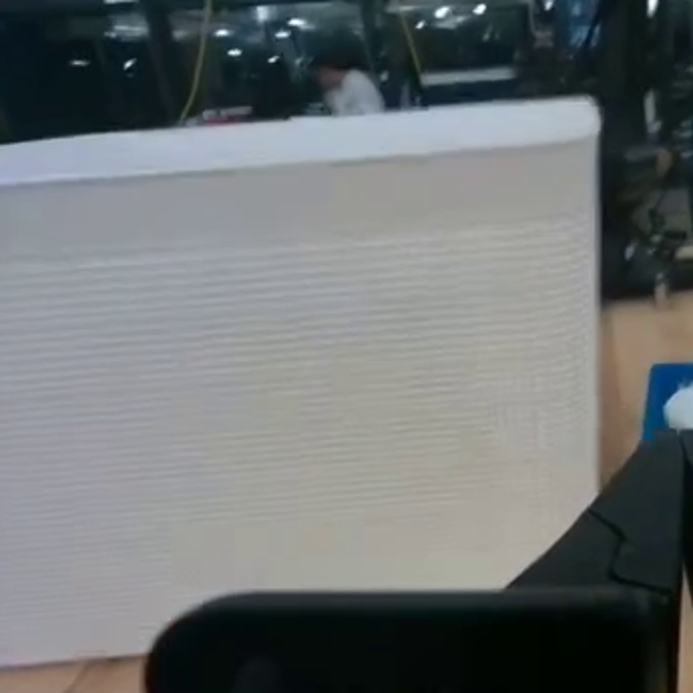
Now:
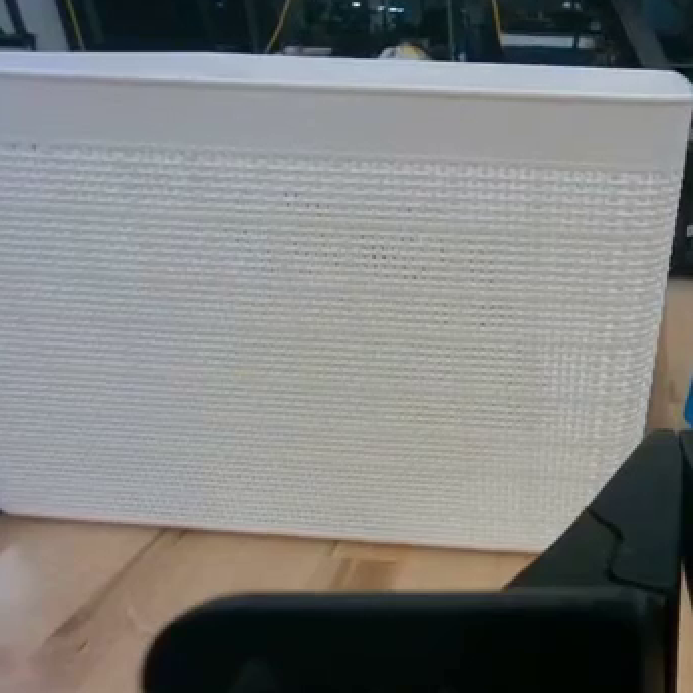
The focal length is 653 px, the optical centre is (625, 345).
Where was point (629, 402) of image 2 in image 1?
[573, 456]
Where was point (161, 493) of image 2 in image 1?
[82, 623]
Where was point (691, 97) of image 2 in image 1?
[595, 131]
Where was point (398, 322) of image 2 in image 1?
[316, 406]
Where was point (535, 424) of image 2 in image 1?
[480, 491]
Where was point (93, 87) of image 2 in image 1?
out of view
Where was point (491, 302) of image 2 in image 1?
[412, 372]
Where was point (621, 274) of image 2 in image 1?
[546, 324]
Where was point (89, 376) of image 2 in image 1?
out of view
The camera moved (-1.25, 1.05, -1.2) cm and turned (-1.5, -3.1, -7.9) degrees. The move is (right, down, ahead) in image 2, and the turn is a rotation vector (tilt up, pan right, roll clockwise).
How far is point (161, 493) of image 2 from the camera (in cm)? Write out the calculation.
Match in image 1: (82, 623)
Lens distortion: too large to triangulate
Depth ~ 30.4 cm
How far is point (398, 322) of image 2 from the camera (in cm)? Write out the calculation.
Match in image 1: (316, 406)
Lens distortion: small
Corrected for the turn = (316, 406) rotated by (1.5, 3.1, 7.9) degrees = (354, 348)
Shift in x = 354 - 398 = -44 px
Pixels from centre = 354 - 625 = -271 px
Depth = (focal length * move right - pixels from centre * move ahead) / shift = (653 * (-1.25) - (-271) * (-1.2)) / (-44) = (-816.25 - 325.2) / (-44) = -1141.45 / (-44) = 25.9 cm
